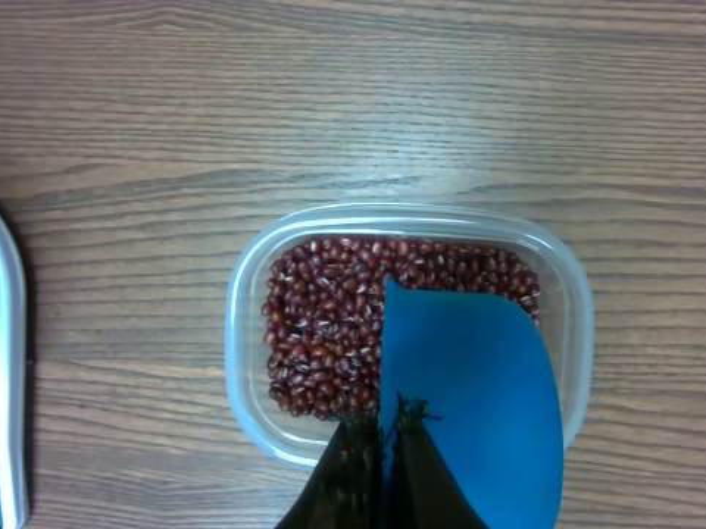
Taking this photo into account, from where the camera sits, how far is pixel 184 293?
11.53 inches

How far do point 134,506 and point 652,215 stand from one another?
355 millimetres

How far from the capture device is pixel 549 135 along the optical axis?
0.848ft

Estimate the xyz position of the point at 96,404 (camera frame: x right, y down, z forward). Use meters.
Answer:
(-0.156, 0.086, 0.305)

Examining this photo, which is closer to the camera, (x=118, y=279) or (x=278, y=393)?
(x=278, y=393)

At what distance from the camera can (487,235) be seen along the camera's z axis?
0.197m

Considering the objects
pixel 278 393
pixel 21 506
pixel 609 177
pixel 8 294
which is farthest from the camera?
pixel 21 506

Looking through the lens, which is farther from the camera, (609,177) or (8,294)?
(8,294)

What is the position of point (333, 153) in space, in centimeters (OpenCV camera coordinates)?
(-1.1, -6.4, 27.5)

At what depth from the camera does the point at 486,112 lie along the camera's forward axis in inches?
10.33

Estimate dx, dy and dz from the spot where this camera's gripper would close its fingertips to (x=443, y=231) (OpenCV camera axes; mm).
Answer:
(30, -48, 104)

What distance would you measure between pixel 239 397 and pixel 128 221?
0.141 m

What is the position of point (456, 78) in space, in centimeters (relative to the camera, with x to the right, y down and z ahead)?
(5.9, -10.5, 26.3)

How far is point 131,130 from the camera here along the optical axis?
0.290 m

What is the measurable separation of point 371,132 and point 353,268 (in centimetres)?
8.8

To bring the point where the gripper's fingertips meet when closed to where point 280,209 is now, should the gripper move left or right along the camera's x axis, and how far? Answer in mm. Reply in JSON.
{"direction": "left", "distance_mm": 50}

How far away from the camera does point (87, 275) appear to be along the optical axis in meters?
0.300

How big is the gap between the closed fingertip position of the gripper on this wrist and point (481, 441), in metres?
0.021

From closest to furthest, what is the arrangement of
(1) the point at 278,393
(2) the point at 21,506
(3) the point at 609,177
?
1. (1) the point at 278,393
2. (3) the point at 609,177
3. (2) the point at 21,506

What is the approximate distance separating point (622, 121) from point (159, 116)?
0.870 feet

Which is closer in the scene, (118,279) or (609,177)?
(609,177)

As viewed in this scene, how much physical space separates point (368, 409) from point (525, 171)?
15.6cm

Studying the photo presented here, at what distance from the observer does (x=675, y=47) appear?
9.70 inches

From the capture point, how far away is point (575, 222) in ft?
0.852

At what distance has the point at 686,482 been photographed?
26.1 centimetres

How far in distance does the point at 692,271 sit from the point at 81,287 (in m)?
0.358

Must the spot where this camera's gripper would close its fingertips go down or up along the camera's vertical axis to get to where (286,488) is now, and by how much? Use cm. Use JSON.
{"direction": "down", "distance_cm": 10.2}
